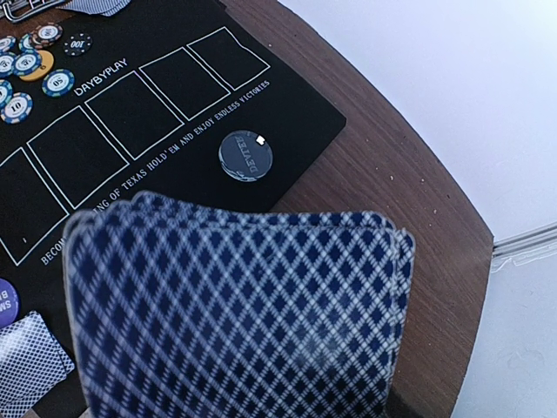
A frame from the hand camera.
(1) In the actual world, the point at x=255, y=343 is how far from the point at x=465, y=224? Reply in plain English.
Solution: The straight-line distance between the point at x=255, y=343 and the point at x=465, y=224 is 0.586 meters.
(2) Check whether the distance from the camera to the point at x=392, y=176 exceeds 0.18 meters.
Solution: yes
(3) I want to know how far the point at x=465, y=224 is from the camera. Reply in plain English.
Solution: In this image, the depth of the point at x=465, y=224 is roughly 0.508 meters.
